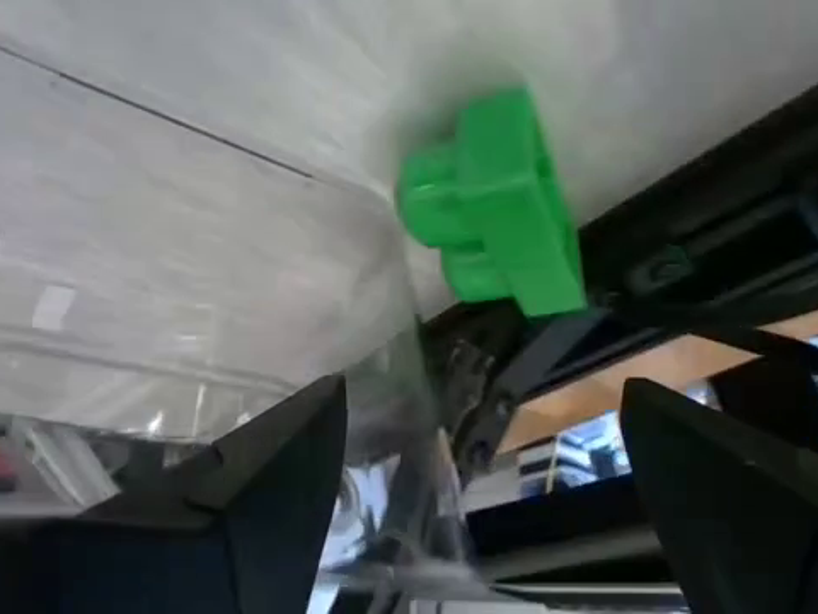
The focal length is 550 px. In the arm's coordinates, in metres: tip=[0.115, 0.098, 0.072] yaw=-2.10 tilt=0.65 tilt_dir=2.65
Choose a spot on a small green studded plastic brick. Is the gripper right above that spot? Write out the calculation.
Small green studded plastic brick: pixel (484, 212)
Spot straight below the gripper: (476, 212)
Error right in the picture ≈ 0.002 m
Error up in the picture ≈ 0.000 m
Picture right, in the arm's axes = (cos(yaw), sin(yaw)) = (cos(-2.10), sin(-2.10)) = (-0.505, -0.863)
Picture up, in the arm's axes = (-sin(yaw), cos(yaw)) = (0.863, -0.505)
Move = error right × picture right + error up × picture up = 0.002 × (-0.505, -0.863) + 0.000 × (0.863, -0.505) = (-0.001, -0.002) m
New position = tip + move = (0.115, 0.098) + (-0.001, -0.002) = (0.114, 0.096) m
Distance to move = √((-0.001)² + (-0.002)²) = 0.002 m
Lined up (within 0.02 m)? 0.002 < 0.02, so yes
